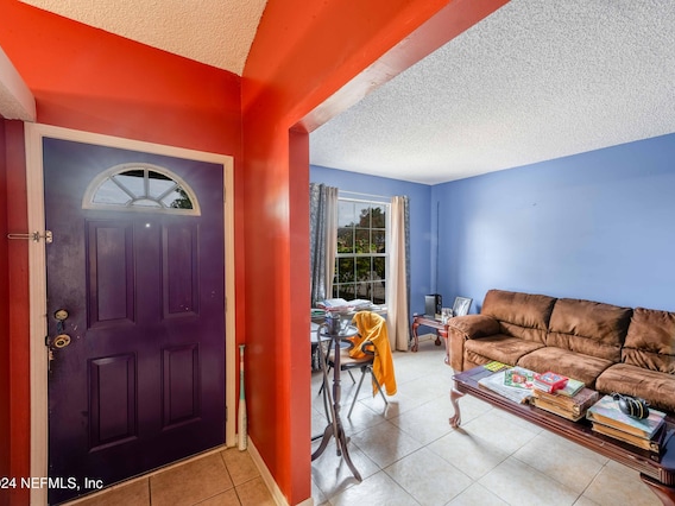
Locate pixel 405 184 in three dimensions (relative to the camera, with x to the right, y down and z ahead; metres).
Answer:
(1.11, -1.10, 4.72)

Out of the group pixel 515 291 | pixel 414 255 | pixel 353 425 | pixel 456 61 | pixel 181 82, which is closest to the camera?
pixel 456 61

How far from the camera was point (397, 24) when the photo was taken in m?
0.87

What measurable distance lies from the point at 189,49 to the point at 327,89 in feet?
4.77

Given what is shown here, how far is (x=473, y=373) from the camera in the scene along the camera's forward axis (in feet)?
7.88

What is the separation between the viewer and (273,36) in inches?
67.8

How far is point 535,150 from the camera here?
10.4 ft

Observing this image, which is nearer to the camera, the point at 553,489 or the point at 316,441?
the point at 553,489

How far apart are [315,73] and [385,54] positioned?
485 millimetres

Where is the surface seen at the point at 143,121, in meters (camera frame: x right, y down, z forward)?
(-1.23, -0.84, 1.98)

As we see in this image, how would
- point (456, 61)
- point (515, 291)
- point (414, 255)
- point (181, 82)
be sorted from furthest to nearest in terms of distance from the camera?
1. point (414, 255)
2. point (515, 291)
3. point (181, 82)
4. point (456, 61)

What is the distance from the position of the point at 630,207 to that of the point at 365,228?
9.91ft

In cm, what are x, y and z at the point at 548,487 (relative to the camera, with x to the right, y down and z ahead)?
(133, 148, 180)

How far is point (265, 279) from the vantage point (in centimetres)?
193

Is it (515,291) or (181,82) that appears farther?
(515,291)

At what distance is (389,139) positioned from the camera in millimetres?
2968

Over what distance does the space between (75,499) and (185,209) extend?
1.85 meters

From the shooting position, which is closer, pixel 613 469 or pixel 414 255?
pixel 613 469

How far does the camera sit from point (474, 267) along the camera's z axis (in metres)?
4.36

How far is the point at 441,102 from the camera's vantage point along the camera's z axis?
220cm

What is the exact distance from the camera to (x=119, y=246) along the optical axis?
194cm

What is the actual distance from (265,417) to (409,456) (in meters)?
1.07

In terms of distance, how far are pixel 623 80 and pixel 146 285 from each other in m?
3.35
